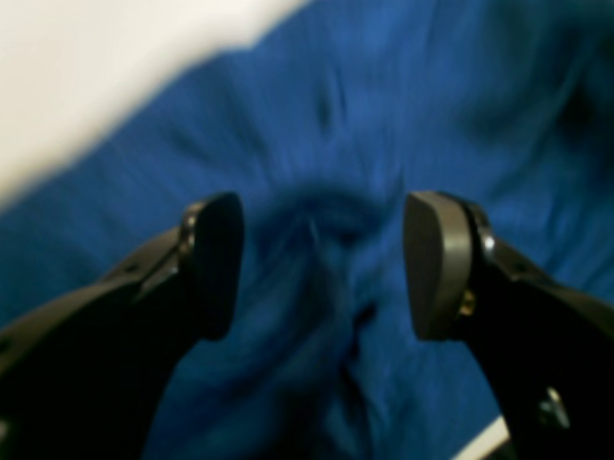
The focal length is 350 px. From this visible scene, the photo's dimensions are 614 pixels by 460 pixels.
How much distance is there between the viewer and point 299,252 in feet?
0.583

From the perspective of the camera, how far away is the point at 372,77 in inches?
7.07

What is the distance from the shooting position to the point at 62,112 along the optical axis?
0.176 m

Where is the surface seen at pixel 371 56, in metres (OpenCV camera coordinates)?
(0.034, -0.090, 0.180)

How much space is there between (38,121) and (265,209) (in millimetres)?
116

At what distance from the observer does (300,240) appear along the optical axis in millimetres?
178

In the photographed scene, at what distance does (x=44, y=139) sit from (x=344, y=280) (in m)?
0.161

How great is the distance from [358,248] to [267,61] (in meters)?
0.107

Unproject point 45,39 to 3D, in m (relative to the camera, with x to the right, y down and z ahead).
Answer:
(-0.126, -0.092, 0.176)

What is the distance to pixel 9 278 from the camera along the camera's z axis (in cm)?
17.8

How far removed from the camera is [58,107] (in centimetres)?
17.6

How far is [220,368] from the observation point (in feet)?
0.566

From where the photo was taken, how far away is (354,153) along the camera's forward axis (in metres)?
0.178

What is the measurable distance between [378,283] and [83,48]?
18.5cm

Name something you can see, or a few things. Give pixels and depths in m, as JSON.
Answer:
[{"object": "t-shirt", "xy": [362, 95], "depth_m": 0.179}]
